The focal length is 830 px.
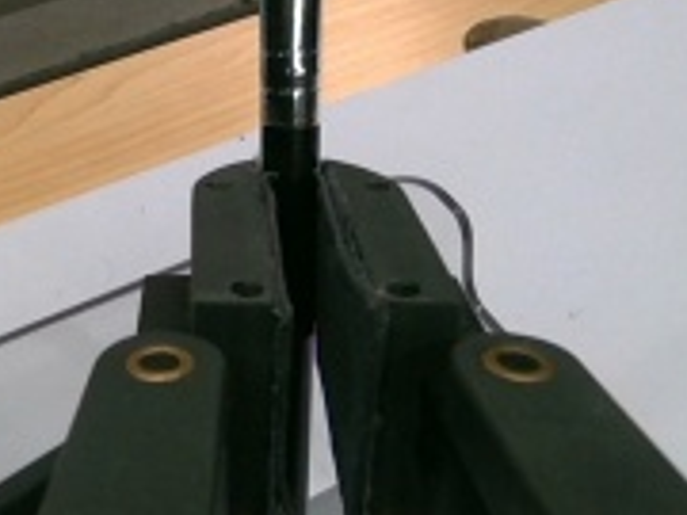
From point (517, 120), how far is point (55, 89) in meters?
0.193

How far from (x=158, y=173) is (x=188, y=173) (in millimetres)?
11

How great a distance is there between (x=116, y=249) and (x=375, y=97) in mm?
119

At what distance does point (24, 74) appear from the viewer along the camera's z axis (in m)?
1.331

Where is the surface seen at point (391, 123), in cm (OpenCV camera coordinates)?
(1.6, -4.9, 30.9)

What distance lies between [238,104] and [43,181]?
3.45 inches

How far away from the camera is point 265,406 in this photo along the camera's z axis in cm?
7.8

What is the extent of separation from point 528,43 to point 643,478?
0.305 metres

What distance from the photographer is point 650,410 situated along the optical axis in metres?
0.236

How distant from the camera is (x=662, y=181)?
295 mm

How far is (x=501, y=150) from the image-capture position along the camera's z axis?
0.301 m

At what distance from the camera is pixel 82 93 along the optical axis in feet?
1.134

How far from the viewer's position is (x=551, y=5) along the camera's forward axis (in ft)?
1.320

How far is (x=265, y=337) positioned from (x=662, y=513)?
0.033 m

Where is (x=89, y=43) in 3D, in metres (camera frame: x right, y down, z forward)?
(-0.449, -0.379, 1.398)

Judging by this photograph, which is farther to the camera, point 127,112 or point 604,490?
point 127,112

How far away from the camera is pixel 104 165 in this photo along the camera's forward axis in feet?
1.036

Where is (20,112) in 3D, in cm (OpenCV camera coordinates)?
(-13.8, -6.2, 33.5)

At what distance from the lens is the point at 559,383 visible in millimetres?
73
